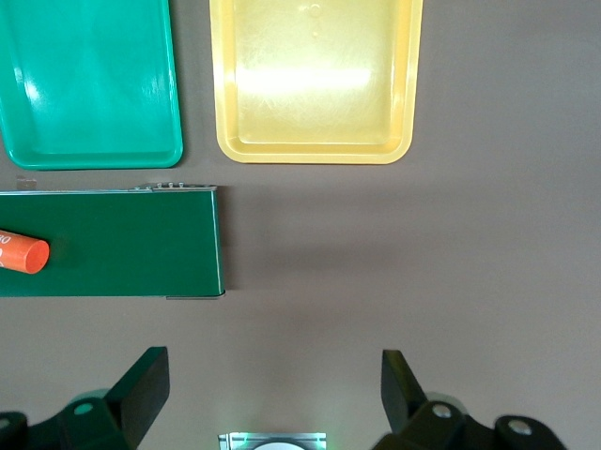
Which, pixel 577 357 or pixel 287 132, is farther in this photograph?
pixel 577 357

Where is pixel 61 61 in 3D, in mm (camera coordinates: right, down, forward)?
(-334, -229, 498)

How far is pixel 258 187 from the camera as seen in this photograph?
1.765 ft

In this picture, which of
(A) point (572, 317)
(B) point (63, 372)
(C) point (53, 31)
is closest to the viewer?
(C) point (53, 31)

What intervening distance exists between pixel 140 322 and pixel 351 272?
1.185ft

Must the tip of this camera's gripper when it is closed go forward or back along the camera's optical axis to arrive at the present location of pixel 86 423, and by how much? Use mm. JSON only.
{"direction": "back", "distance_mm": 64}

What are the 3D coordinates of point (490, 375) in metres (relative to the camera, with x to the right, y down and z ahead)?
(0.322, 0.256, 0.617)

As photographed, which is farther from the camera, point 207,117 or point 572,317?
point 572,317

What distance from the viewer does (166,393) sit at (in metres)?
0.15

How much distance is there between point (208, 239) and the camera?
0.50 metres

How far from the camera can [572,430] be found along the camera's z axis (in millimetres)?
643

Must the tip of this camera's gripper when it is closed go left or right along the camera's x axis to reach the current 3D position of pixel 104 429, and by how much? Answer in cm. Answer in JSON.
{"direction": "left", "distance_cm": 4.2}

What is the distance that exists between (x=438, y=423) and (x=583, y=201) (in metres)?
0.58

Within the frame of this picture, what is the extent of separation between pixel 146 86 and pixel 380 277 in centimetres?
44.3

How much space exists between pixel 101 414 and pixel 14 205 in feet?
1.68

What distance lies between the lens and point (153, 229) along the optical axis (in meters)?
0.49

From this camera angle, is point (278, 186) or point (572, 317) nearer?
point (278, 186)

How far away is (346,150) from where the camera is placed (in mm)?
513

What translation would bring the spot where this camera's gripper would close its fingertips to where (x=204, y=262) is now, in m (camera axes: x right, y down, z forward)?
(-0.126, -0.009, 0.340)

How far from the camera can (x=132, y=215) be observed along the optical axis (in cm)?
48.6

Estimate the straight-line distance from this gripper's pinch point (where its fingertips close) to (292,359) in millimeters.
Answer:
483

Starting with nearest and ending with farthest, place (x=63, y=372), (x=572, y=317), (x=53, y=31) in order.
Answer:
(x=53, y=31), (x=572, y=317), (x=63, y=372)

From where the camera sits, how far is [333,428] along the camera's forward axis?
0.66 meters

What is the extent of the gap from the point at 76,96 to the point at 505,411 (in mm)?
860

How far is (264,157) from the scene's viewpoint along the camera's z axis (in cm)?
50.5

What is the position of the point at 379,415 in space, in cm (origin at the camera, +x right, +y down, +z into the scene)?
(13.8, 33.9, 64.5)

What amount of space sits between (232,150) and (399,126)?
0.23 metres
